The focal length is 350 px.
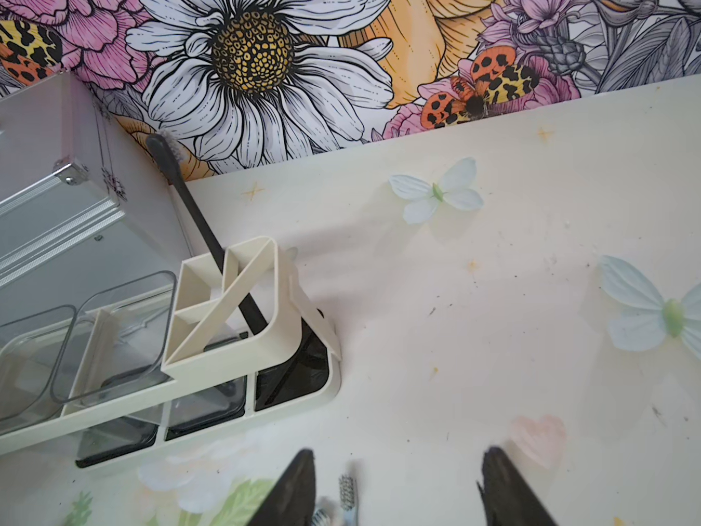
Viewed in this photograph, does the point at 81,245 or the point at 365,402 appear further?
the point at 81,245

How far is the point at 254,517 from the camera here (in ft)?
0.241

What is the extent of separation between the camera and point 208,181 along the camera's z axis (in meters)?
0.542

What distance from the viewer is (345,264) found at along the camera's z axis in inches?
14.75

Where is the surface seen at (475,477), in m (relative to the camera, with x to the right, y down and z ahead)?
(0.088, 0.139, 0.233)

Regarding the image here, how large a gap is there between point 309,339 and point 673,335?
0.963 feet

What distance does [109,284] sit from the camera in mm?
369

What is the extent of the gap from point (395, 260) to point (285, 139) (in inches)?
10.45

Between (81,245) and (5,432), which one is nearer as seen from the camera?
(5,432)

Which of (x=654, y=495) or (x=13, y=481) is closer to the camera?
(x=654, y=495)

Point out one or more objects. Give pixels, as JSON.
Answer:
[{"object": "black toothbrush", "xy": [198, 213]}]

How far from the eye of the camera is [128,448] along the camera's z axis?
1.024 feet

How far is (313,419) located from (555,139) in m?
0.383

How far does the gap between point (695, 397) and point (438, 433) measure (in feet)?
0.596

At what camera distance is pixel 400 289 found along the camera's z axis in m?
0.336

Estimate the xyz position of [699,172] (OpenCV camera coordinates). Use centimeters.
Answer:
(34.6, -8.4, 30.1)

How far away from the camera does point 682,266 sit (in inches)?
10.25

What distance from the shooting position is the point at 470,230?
0.350 meters
